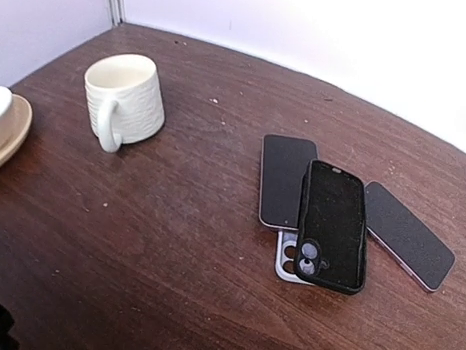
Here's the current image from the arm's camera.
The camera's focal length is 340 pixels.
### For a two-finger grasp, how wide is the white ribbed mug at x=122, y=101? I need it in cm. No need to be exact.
Maybe 9 centimetres.

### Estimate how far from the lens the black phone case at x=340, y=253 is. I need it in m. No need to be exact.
Around 0.31 metres.

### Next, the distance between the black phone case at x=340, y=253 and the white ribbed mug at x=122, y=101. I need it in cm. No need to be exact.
That's roughly 29 centimetres.

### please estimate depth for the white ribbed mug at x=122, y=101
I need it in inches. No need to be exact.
15 inches, roughly.

